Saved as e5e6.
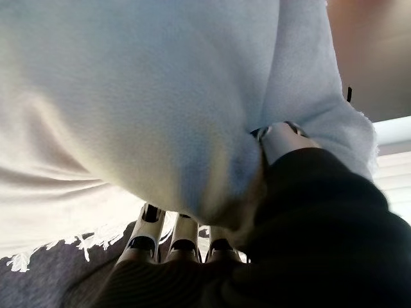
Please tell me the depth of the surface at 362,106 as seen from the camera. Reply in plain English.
81.5 centimeters.
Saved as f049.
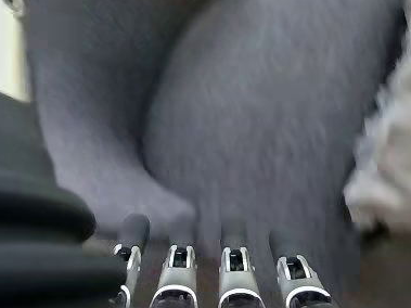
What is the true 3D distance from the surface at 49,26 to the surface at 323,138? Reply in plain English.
Estimated: 68.0 centimeters.
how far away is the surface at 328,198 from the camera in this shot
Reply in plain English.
Close to 40.4 centimeters.
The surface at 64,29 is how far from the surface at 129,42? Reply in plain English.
They're about 15.1 centimeters apart.
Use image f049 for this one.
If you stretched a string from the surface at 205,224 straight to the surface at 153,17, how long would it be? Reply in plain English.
~56.1 centimeters
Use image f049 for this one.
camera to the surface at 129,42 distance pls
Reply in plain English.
Looks like 84.9 centimeters.
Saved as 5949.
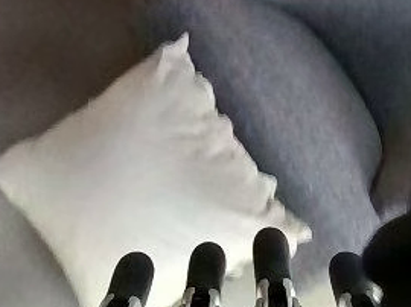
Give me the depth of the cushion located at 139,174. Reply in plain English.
Close to 72.0 centimeters.
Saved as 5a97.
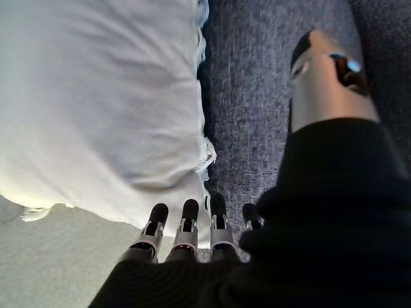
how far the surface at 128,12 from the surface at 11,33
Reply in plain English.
Somewhere around 12.8 centimeters.
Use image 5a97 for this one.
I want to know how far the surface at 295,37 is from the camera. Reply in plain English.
20.1 centimeters, roughly.
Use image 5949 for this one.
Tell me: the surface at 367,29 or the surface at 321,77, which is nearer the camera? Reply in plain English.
The surface at 321,77 is the nearer one.
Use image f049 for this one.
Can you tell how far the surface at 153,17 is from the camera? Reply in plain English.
That's 83.6 centimeters.
